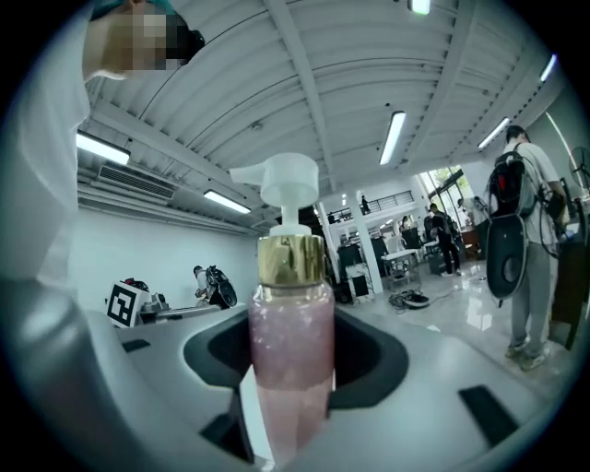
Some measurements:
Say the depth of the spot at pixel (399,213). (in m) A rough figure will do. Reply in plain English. 4.3 meters or so.
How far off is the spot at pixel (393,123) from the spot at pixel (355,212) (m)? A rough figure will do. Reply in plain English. It's about 2.2 meters.
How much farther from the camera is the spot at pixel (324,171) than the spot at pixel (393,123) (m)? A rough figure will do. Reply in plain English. That's about 1.5 meters.
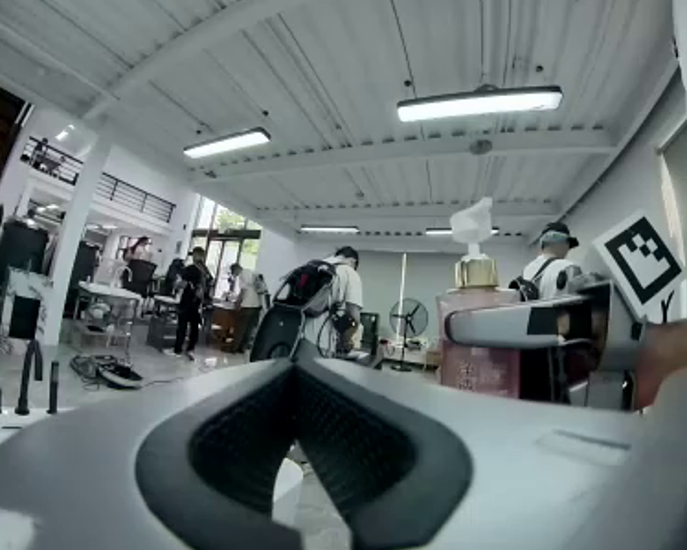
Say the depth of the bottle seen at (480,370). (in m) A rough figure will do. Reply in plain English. 0.2 meters or so.
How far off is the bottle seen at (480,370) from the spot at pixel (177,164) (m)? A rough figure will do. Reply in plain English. It's about 4.6 meters.
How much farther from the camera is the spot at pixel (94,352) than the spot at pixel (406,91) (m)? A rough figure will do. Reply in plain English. That's about 0.6 meters.
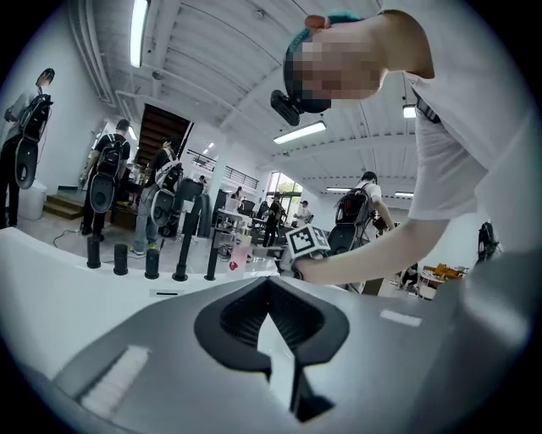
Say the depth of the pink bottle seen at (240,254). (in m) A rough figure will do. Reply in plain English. 0.5 meters or so.
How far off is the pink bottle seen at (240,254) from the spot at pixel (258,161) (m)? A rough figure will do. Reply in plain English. It's about 5.2 meters.
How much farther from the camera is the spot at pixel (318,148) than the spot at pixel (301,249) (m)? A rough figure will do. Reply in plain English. That's about 2.5 meters.
